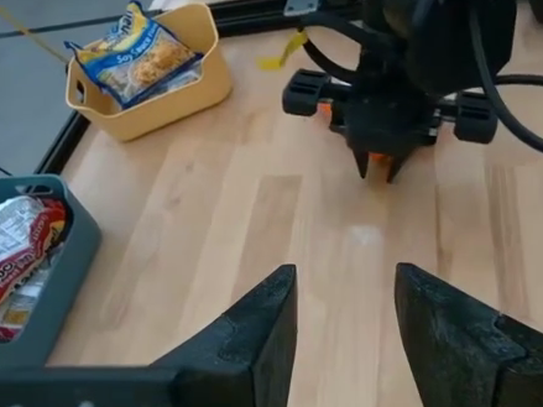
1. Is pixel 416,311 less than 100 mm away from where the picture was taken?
Yes.
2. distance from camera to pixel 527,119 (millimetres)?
389 mm.
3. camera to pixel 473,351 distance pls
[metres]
0.061 m.
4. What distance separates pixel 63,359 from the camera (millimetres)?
403 mm.
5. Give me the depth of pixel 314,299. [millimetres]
354 mm.
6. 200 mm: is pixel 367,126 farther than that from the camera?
Yes.
